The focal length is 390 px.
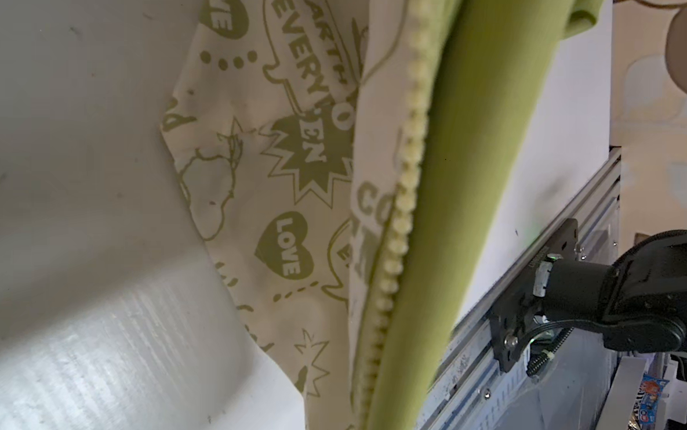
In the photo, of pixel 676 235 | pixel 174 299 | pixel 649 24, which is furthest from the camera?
pixel 649 24

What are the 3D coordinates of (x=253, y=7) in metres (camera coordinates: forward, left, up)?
(0.160, 0.034, 0.073)

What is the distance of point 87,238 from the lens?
0.449 feet

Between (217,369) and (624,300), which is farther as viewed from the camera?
(624,300)

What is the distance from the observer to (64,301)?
133 millimetres

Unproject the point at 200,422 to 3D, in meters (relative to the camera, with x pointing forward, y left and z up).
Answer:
(0.165, 0.062, -0.085)

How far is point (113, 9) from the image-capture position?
0.140m

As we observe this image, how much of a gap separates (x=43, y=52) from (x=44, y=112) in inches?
0.64

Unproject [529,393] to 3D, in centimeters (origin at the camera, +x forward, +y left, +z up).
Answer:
(40.5, -20.9, -18.7)

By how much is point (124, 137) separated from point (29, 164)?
28mm

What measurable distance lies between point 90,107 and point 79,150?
1.4 cm

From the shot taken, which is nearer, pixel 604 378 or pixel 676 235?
pixel 676 235

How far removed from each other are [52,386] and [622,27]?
68.9cm

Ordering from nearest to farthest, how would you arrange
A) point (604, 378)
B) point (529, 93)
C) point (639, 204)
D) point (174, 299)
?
point (529, 93) < point (174, 299) < point (639, 204) < point (604, 378)

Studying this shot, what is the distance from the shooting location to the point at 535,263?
378mm

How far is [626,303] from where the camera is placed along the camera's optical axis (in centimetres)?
30.9

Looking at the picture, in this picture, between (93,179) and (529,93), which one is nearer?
(529,93)

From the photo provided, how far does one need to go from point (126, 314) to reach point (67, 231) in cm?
3.3

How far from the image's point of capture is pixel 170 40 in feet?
0.499

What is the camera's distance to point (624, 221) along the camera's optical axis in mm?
607

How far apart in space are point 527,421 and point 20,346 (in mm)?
460

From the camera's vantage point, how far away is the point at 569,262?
37.3 cm

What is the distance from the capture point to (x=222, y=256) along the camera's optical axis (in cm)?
16.2
